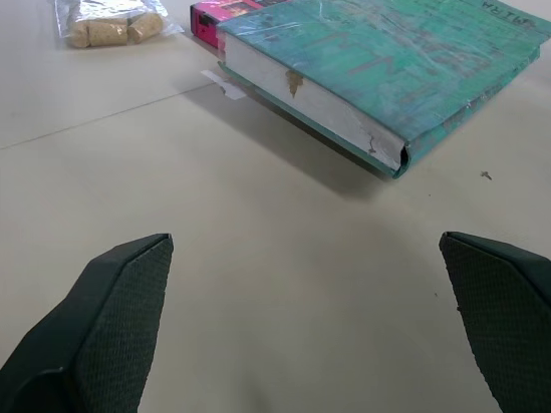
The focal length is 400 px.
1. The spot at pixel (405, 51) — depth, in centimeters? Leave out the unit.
26.9
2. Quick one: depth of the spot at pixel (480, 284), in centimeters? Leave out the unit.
8.3
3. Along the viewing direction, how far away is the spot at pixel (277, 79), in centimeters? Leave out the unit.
24.6
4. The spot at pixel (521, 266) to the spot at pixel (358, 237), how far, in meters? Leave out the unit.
0.127
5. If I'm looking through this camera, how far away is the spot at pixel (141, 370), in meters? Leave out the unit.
0.076
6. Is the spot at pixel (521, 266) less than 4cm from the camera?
No.
